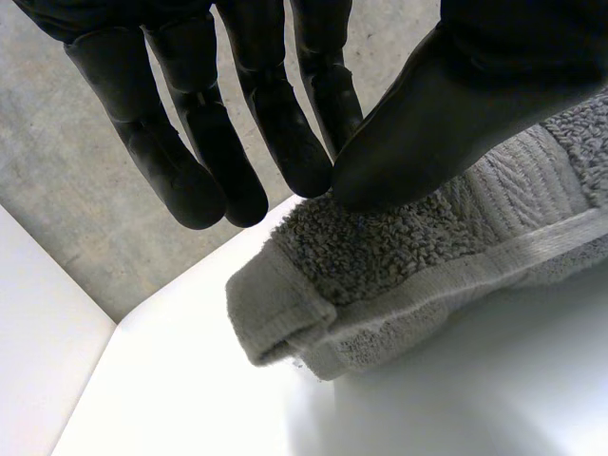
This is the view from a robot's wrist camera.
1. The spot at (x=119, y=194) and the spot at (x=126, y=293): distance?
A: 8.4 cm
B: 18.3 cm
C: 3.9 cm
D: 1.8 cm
B
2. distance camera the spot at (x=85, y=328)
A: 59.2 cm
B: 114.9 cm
A
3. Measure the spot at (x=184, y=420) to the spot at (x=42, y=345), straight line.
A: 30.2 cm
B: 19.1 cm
A
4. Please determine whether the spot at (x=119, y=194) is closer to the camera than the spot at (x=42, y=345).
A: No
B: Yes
A
